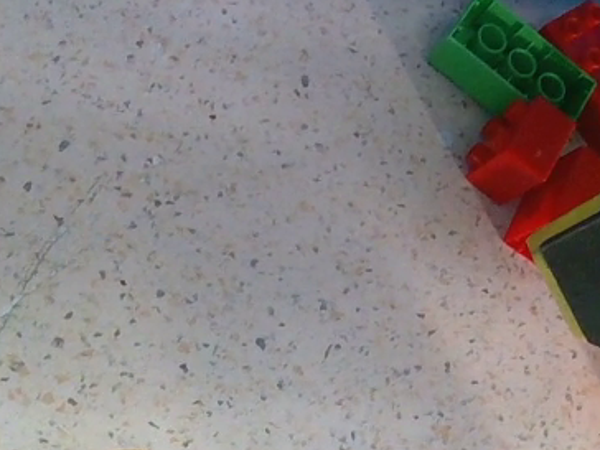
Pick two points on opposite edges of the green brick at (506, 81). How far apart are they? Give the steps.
Physical size: about 3.7 cm
Edge pixels: (486, 105), (542, 38)
Apparent size = sqrt((542 - 486)^2 + (105 - 38)^2) = 87 px
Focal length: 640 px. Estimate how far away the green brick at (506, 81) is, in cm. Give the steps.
Depth = focal length * physical size / apparent size = 640 * 3.7 / 87 = 27.2 cm
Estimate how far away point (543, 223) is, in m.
0.243
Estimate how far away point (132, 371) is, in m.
0.211
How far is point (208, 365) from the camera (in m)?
0.219
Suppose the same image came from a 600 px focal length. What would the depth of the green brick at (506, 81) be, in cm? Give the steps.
Depth = focal length * physical size / apparent size = 600 * 3.7 / 87 = 25.5 cm
